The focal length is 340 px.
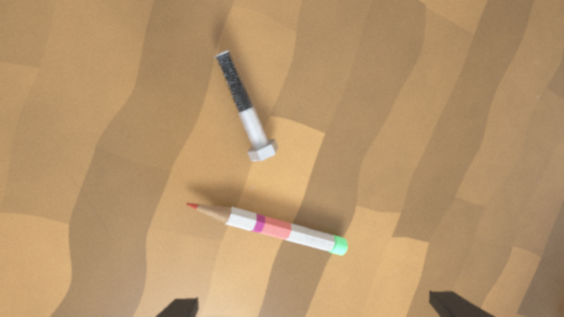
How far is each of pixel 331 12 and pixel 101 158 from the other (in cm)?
12.3

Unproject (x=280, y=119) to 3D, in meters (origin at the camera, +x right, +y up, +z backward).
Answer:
(-0.001, 0.019, -0.162)

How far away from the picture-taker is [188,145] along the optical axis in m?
0.153

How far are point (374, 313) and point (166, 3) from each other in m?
0.200

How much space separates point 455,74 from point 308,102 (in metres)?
0.087

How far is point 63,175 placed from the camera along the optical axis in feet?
0.462

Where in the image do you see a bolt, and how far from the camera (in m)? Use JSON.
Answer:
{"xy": [246, 111], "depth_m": 0.147}

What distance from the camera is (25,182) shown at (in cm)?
13.7

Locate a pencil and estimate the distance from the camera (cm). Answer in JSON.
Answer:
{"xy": [274, 227], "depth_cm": 16.4}

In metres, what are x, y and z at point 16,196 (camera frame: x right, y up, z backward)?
(-0.109, -0.016, -0.138)

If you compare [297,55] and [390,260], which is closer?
[297,55]

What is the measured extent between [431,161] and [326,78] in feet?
0.265

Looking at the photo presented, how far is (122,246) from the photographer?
15.4 centimetres

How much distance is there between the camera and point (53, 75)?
13.2 cm

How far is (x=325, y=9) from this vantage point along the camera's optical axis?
0.516 feet

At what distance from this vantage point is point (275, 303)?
18.3 centimetres

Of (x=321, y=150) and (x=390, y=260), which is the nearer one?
(x=321, y=150)

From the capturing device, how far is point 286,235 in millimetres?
166

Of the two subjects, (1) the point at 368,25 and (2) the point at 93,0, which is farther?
(1) the point at 368,25
